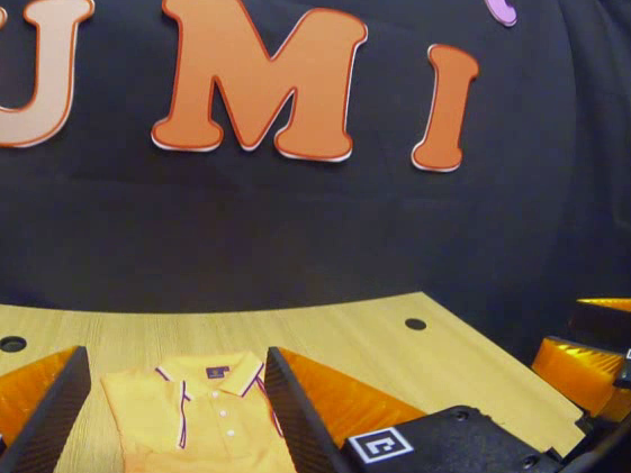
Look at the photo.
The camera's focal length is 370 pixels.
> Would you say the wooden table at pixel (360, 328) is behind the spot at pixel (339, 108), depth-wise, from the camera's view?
yes
